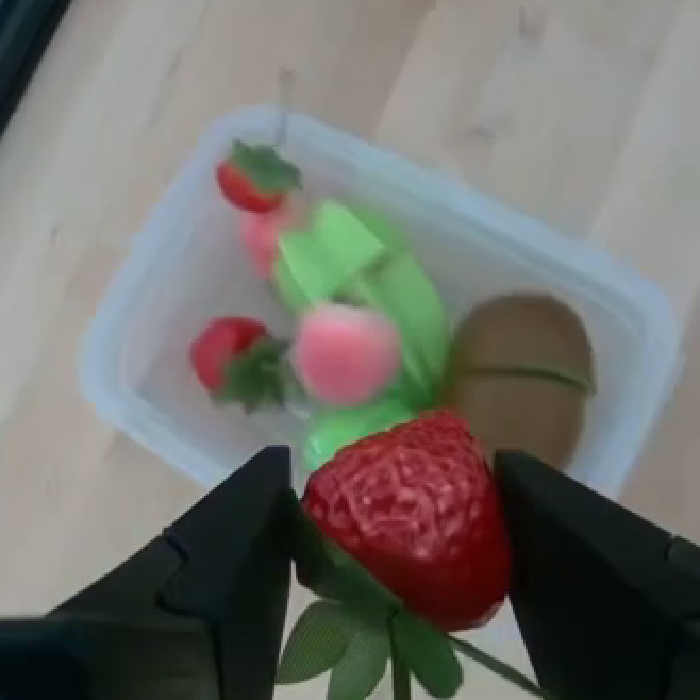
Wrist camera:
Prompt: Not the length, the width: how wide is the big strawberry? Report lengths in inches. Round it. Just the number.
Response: 1

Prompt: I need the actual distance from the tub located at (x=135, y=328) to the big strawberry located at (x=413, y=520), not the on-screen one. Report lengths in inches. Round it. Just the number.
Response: 7

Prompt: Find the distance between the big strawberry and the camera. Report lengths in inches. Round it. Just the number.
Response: 4

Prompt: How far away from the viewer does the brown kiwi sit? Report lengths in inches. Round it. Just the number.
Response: 8

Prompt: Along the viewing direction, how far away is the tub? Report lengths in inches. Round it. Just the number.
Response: 9

